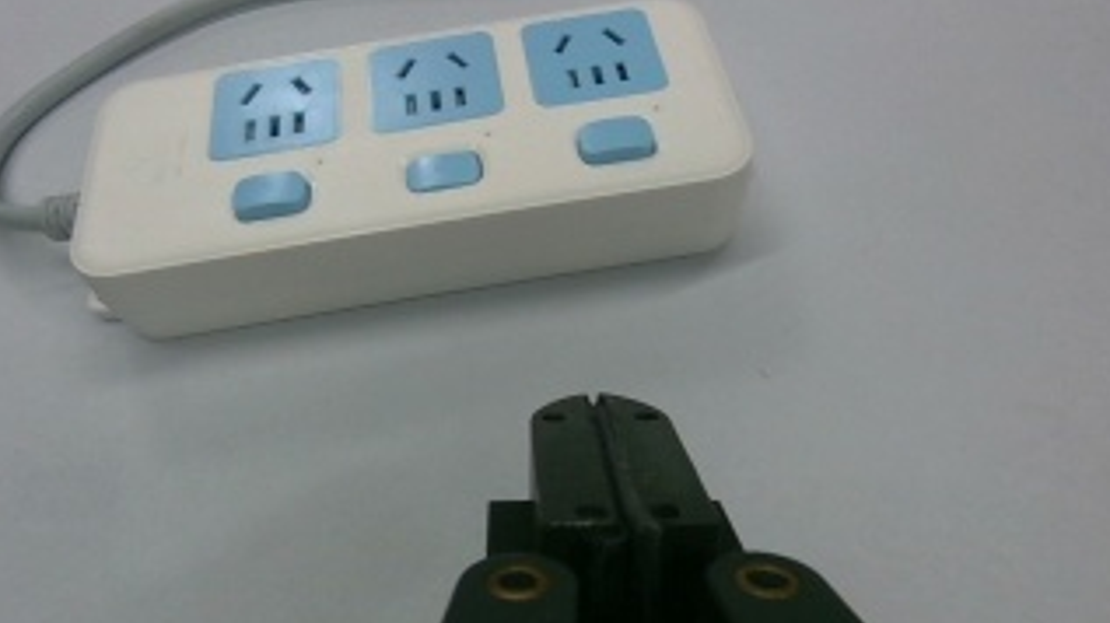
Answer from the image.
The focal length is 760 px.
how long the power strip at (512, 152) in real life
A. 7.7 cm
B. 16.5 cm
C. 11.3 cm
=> B. 16.5 cm
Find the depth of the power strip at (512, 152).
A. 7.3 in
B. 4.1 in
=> A. 7.3 in
